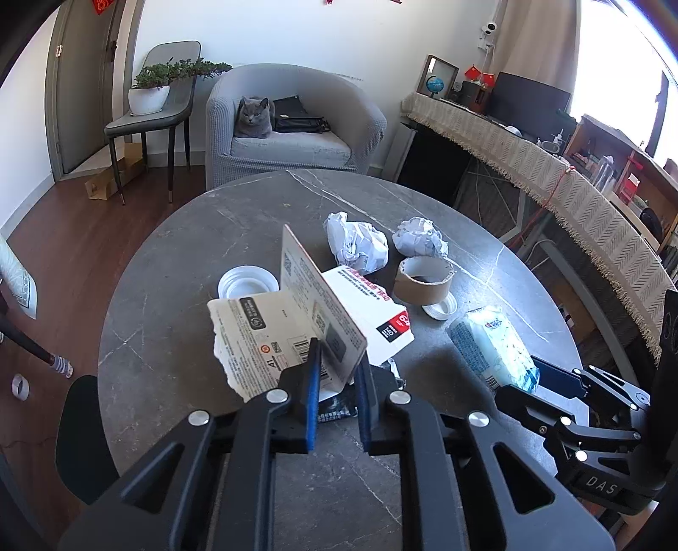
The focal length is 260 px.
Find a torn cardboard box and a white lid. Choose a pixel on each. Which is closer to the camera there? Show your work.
Torn cardboard box: pixel (321, 314), depth ≈ 11.2 cm
White lid: pixel (247, 284), depth ≈ 17.4 cm
Compare the depths: 11.2 < 17.4
Closer: torn cardboard box
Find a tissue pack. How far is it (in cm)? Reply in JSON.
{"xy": [493, 346], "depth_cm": 13.1}
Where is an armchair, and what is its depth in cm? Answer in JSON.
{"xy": [291, 149], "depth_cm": 89.3}
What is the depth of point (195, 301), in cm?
15.6
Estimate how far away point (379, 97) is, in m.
1.303
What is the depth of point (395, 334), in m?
0.144
